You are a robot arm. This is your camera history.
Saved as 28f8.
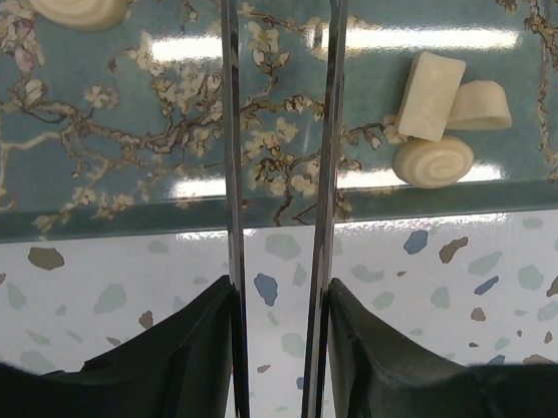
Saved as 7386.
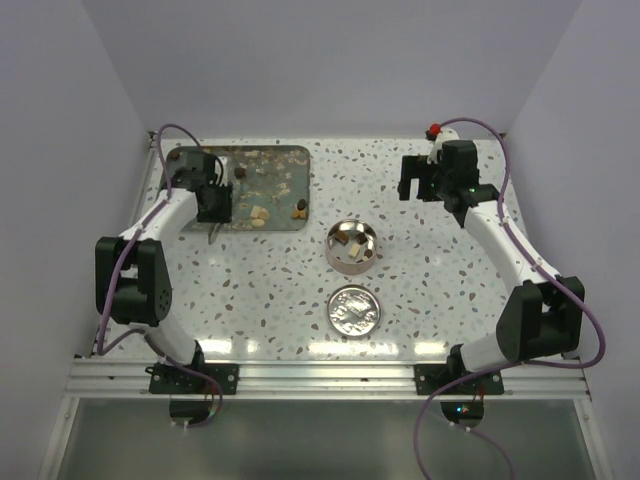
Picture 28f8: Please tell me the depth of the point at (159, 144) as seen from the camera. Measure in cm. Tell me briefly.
Around 19.7 centimeters.
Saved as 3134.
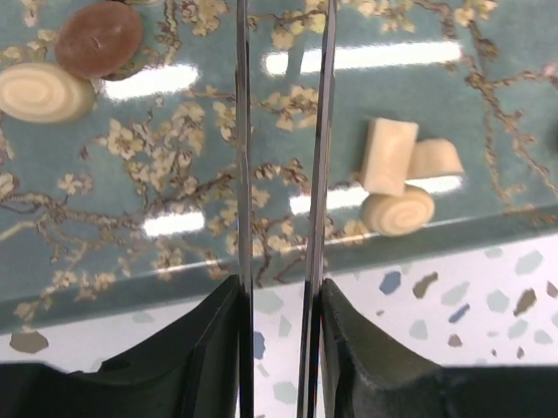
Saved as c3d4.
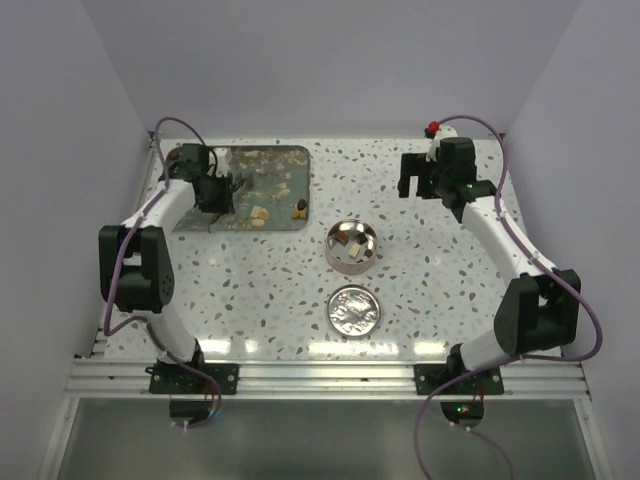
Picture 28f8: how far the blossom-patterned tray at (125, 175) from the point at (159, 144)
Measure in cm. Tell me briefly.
About 2.4 centimeters.
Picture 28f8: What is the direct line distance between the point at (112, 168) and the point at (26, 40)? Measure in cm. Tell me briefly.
Just about 6.6 centimeters.
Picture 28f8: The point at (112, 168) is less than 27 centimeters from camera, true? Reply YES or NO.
YES
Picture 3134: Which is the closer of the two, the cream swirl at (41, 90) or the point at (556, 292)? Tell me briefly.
The cream swirl at (41, 90) is closest.
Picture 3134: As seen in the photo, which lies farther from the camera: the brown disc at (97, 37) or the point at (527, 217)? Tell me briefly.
The point at (527, 217), I'd say.
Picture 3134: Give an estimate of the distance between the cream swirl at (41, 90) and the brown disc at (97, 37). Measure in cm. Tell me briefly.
~3.4 centimeters
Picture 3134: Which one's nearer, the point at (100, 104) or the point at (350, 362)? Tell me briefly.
The point at (350, 362) is closer to the camera.
